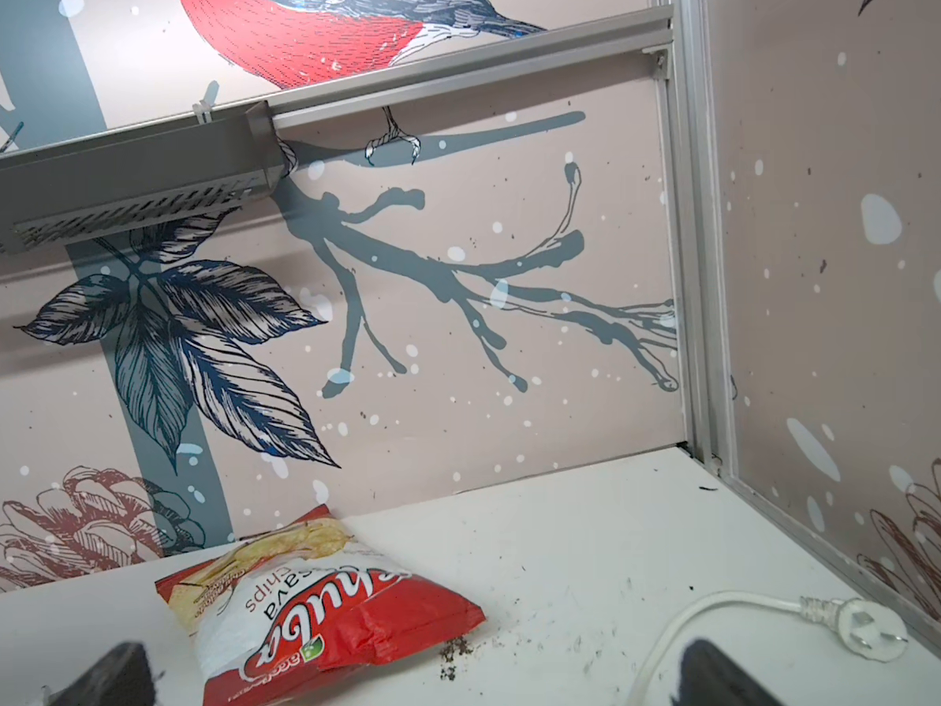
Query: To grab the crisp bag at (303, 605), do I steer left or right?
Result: left
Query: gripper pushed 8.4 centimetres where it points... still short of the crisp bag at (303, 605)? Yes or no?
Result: yes
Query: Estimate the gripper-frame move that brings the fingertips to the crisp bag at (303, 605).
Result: left by 7.6 centimetres; down by 22.9 centimetres; forward by 20.5 centimetres
